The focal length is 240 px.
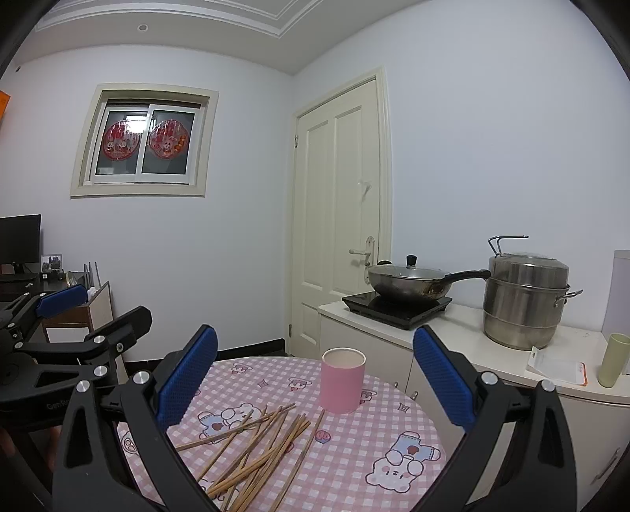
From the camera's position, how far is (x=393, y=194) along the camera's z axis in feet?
3.741

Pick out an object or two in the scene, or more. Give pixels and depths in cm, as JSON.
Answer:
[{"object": "tall pink cup", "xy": [341, 380], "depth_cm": 37.6}, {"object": "round pink checked table", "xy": [354, 453], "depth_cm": 27.9}]

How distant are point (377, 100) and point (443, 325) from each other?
1219 millimetres

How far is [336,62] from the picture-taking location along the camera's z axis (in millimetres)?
1400

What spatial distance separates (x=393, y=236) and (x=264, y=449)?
1.061m

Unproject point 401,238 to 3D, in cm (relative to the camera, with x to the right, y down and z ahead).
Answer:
(41.9, -8.6, 111.5)

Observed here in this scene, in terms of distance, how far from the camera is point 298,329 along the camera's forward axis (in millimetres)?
1843

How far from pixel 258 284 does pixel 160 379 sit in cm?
181.6

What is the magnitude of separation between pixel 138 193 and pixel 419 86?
1785 mm

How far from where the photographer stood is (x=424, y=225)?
39.85 inches

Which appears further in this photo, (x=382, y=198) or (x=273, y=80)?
(x=273, y=80)

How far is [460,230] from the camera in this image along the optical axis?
0.874m

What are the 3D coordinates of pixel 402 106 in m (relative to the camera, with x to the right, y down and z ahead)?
(0.465, -0.782, 1.037)

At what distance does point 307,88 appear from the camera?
5.517ft

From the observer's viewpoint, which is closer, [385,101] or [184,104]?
[385,101]

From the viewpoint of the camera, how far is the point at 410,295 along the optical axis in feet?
2.314

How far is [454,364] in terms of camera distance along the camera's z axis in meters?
0.079

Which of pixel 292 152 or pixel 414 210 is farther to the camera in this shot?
pixel 292 152
